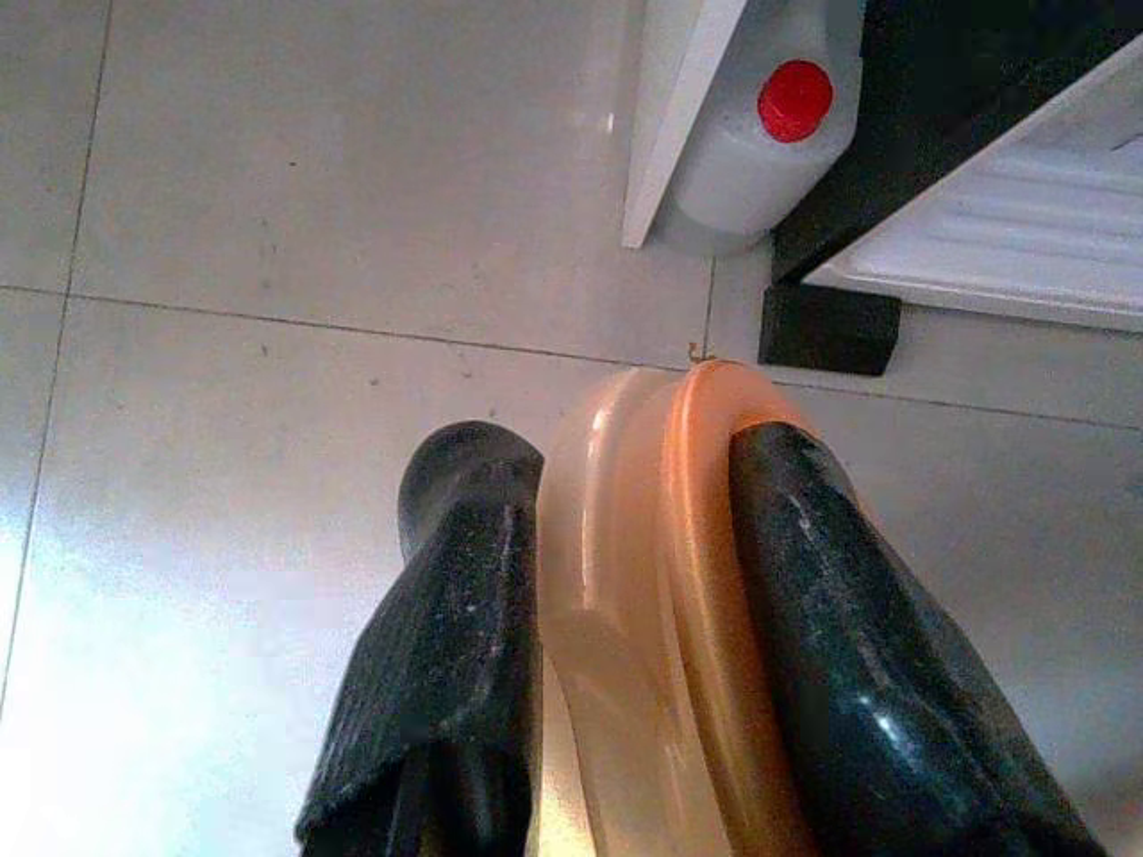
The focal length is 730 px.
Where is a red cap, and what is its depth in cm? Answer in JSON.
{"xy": [795, 99], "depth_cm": 45.6}
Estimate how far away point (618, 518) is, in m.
0.079
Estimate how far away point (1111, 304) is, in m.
0.614
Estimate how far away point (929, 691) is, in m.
0.056
